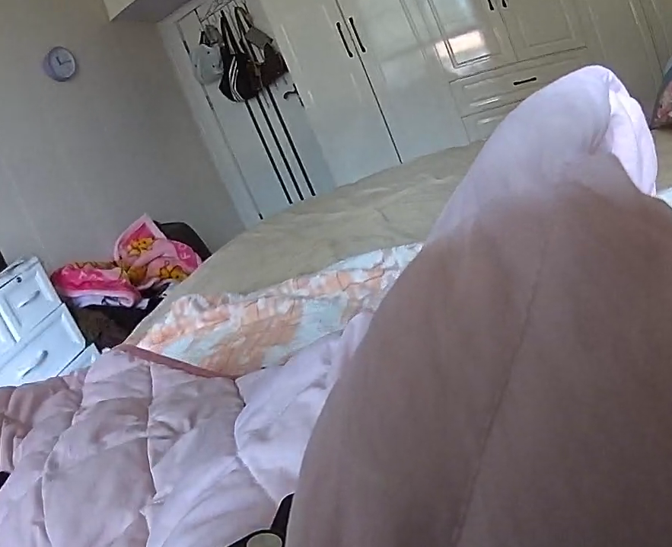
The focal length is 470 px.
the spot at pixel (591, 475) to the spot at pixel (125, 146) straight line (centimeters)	301.0
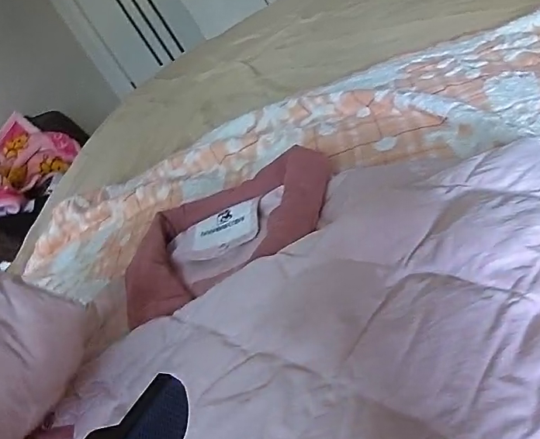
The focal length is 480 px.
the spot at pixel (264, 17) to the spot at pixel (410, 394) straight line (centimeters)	137.6
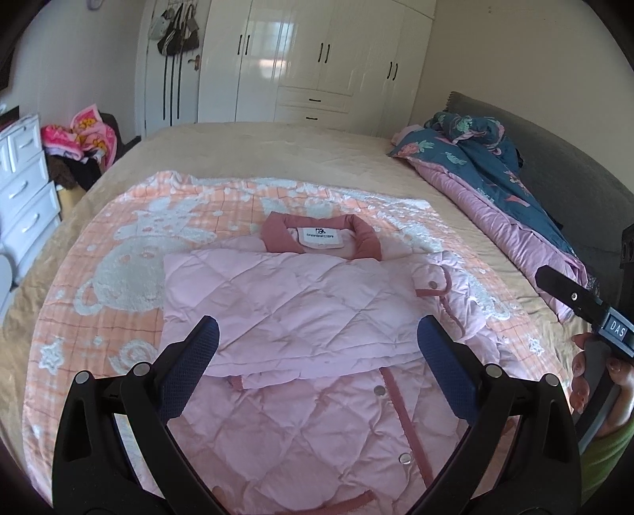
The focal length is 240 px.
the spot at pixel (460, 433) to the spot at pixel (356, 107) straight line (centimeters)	278.6
